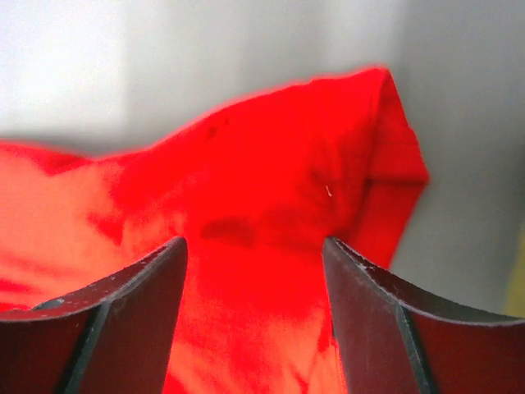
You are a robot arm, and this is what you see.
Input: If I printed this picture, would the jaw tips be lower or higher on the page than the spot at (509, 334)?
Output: higher
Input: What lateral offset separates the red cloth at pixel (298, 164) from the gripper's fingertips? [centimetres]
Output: 1.9 to the right
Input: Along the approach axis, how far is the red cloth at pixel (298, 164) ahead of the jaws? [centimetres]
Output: 1.8
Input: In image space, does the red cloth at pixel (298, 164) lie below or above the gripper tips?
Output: above
